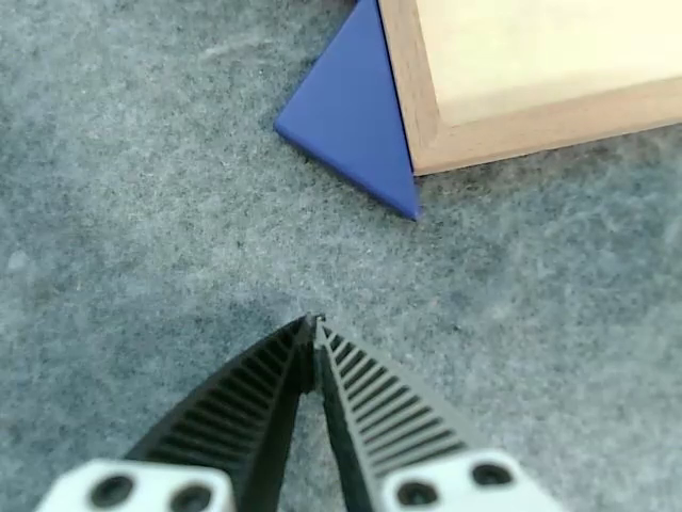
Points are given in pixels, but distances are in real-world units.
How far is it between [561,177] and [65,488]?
12.9 centimetres

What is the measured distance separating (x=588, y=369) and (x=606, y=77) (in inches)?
3.06

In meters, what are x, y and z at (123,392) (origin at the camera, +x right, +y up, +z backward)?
(-0.061, -0.038, -0.136)

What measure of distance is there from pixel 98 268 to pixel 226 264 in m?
0.038

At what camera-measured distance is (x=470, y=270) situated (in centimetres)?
13.0

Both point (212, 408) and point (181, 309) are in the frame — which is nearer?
point (212, 408)

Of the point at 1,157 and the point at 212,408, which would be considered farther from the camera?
the point at 1,157

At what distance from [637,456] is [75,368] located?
153 mm

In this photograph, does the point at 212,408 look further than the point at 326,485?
No

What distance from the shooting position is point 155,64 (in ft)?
0.468

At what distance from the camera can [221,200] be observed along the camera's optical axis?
0.138 m

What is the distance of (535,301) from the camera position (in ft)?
0.418

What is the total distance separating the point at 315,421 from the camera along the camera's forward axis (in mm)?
129

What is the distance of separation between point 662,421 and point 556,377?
2.8 centimetres

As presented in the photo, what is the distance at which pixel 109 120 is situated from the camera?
0.468 feet

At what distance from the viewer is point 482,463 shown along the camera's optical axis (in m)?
0.074

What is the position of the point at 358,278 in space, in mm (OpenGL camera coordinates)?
(5, -6, -133)

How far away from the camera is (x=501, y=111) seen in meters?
0.131

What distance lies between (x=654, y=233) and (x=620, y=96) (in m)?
0.036

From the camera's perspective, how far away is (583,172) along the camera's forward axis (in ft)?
0.428

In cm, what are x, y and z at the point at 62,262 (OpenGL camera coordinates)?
(-8.1, -0.2, -14.1)
